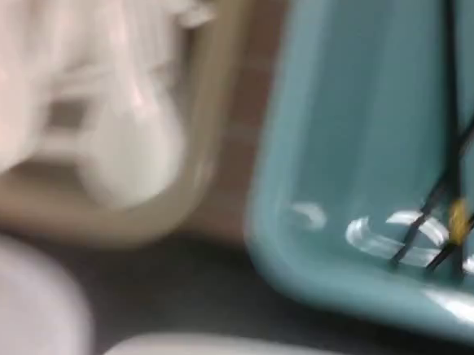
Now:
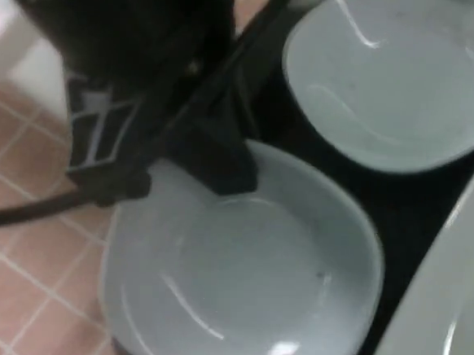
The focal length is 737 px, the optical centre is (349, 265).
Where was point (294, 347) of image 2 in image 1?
out of view
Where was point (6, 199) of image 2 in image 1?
out of view
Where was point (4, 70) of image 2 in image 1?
out of view
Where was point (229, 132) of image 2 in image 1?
out of view
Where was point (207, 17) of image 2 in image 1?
moved
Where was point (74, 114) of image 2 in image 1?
out of view
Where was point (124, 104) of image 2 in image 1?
out of view
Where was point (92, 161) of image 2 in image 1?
out of view
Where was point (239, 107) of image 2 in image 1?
out of view
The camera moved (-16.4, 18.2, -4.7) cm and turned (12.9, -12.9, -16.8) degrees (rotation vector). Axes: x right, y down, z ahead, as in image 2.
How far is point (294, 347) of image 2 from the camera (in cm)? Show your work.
Match in image 1: out of view, so can't triangulate
Estimated depth ≈ 38.4 cm
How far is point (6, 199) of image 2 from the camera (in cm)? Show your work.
Match in image 1: out of view, so can't triangulate
Estimated depth ≈ 45.5 cm
